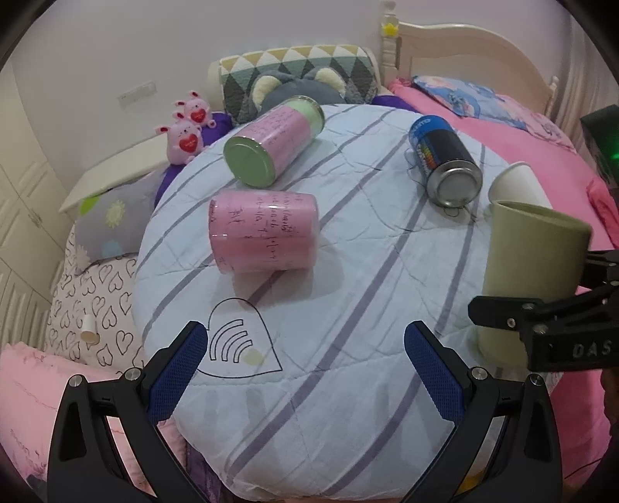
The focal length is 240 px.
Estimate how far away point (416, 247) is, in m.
0.195
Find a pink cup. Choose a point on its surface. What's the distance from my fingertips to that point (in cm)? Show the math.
Where the fingertips would meet: at (303, 316), depth ≈ 13.1 cm
Pink cup: at (256, 229), depth ≈ 14.7 cm
Ahead = object depth − fingertip depth = 14.7 − 13.1 = 1.6 cm
Right of the fingertips ≈ -2.9 cm
Down from the fingertips ≈ -5.0 cm
Total distance = √(ahead² + right² + down²) = √(1.6² + (-2.9)² + (-5.0)²) = 6.0 cm
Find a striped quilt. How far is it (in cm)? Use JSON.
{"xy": [323, 407], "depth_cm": 12.5}
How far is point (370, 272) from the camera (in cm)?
18.2
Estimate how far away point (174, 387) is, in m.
0.072
